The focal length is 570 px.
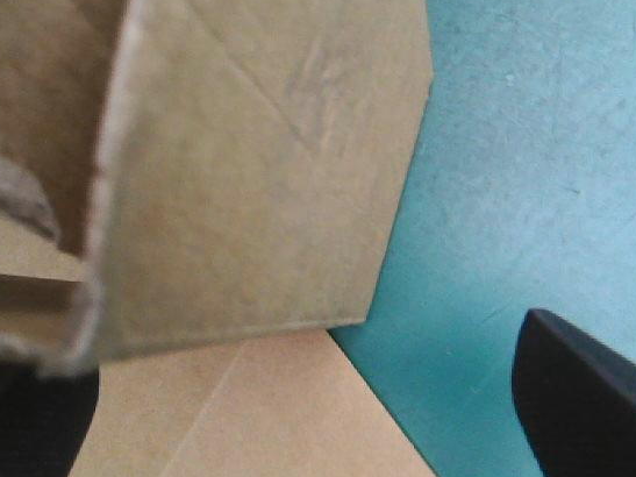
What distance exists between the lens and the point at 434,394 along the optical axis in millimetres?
216

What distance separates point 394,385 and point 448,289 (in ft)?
0.13

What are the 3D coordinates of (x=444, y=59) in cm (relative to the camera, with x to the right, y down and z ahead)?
(5.0, -7.0, 22.4)

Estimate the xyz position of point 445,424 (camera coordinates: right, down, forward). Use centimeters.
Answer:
(4.6, 6.6, 21.5)

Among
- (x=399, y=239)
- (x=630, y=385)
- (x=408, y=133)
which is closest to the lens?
(x=630, y=385)

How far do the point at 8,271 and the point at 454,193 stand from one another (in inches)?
7.75

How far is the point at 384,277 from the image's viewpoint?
8.79 inches

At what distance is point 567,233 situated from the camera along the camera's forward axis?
8.31 inches

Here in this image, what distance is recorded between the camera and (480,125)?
0.22m

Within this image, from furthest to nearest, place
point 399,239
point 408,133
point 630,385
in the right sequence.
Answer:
1. point 399,239
2. point 408,133
3. point 630,385

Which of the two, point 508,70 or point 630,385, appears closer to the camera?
point 630,385

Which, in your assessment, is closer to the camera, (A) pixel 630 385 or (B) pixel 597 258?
(A) pixel 630 385

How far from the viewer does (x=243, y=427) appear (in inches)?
8.97

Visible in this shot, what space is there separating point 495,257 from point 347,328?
62 millimetres

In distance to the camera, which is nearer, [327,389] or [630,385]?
[630,385]

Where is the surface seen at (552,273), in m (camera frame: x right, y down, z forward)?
(0.084, 0.012, 0.211)

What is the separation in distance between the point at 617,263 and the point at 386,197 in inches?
3.51

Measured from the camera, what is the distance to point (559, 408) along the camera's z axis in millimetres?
108

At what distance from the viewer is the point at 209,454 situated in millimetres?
230

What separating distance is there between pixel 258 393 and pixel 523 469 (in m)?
0.10

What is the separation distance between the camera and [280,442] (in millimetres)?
224

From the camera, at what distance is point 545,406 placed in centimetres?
11.2

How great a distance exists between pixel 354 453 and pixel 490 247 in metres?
0.09
